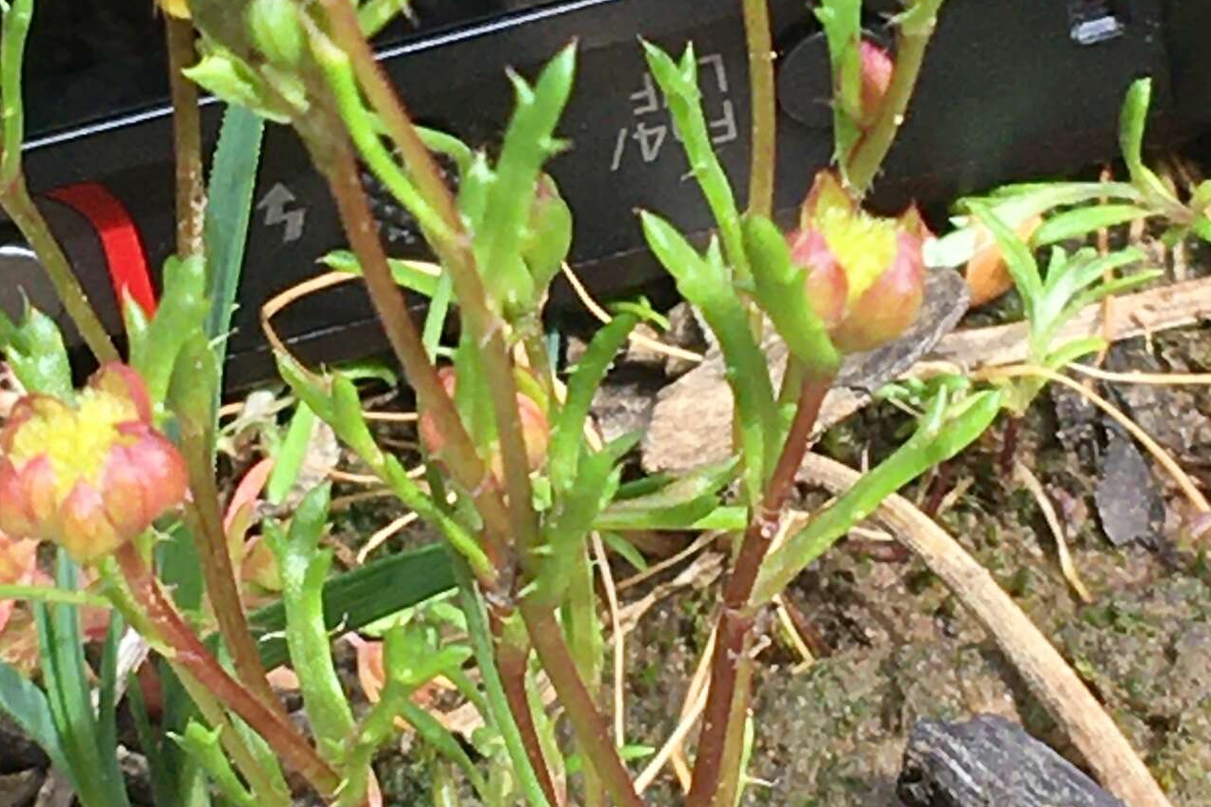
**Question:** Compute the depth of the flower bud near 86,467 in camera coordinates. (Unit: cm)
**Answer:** 11.4

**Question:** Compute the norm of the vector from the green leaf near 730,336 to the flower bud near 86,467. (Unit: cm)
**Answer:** 2.8

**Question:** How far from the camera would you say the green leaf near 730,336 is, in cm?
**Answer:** 12.3

